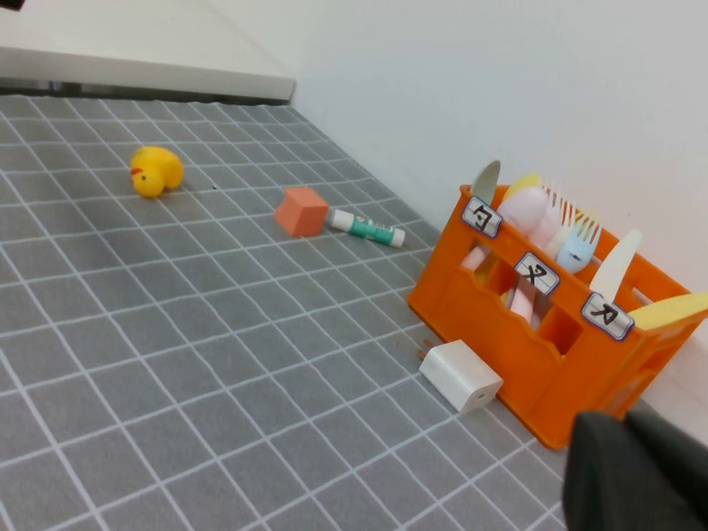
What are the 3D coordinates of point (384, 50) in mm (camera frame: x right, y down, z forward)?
(40, -288, 846)

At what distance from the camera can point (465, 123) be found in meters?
0.79

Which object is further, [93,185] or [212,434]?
[93,185]

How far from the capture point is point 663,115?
0.64 metres

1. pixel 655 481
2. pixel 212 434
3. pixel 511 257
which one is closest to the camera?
pixel 655 481

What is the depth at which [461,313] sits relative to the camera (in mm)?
609

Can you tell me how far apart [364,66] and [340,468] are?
1.906 feet

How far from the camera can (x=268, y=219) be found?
0.68 meters

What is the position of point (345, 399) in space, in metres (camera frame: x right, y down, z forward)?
(-0.005, 0.091, 0.510)

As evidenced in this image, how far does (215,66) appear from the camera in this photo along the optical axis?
0.89 metres

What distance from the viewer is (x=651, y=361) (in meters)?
0.58

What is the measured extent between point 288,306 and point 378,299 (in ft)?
0.34

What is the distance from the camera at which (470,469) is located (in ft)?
1.65

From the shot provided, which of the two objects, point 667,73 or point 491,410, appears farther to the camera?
point 667,73

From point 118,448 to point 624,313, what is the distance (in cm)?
35.9

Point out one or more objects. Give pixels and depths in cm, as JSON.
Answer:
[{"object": "blue fork", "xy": [575, 247], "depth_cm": 57.7}, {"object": "holder", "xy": [531, 321], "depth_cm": 57.1}]

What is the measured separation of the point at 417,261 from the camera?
2.388 ft

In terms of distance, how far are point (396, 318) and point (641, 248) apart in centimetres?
25.9
